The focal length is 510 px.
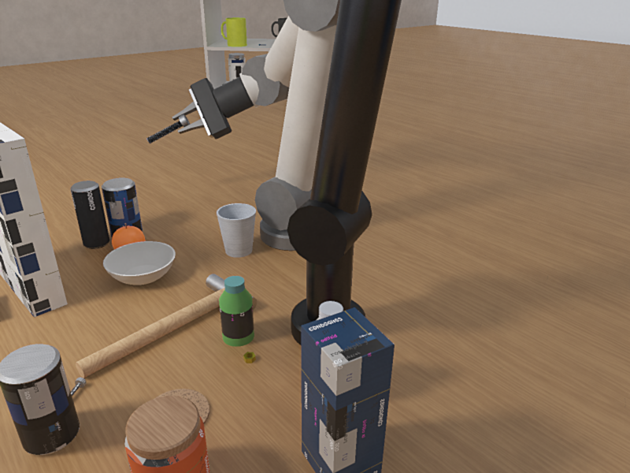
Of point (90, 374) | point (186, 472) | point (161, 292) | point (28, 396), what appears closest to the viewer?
point (186, 472)

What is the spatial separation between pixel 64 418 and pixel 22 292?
1.112 ft

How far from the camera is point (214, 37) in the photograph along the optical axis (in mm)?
2304

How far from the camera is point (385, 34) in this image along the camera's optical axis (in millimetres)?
585

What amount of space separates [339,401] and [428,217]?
783 millimetres

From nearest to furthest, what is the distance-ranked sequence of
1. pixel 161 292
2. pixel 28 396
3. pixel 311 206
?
pixel 28 396 < pixel 311 206 < pixel 161 292

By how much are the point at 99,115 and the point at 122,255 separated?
4.020ft

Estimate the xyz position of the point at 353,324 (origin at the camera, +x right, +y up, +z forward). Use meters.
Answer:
(0.041, -0.092, 0.541)

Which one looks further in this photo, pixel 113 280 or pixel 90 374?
pixel 113 280

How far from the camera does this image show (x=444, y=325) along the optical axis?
0.85 meters

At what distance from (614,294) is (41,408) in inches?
36.75

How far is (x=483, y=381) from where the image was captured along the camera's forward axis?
738 mm

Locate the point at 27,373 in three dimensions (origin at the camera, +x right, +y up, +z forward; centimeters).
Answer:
(-31.9, -15.2, 57.1)

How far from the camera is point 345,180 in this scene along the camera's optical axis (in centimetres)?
67.3

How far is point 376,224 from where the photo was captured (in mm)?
1185

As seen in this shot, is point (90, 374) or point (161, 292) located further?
point (161, 292)

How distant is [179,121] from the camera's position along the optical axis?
3.880 ft

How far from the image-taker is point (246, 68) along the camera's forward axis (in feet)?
3.73

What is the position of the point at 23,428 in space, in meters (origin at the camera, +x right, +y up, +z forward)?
(-0.338, -0.222, 0.596)

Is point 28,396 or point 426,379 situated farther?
point 426,379

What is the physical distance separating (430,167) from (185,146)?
785mm

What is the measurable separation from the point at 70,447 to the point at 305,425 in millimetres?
295

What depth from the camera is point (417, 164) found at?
154.6 cm
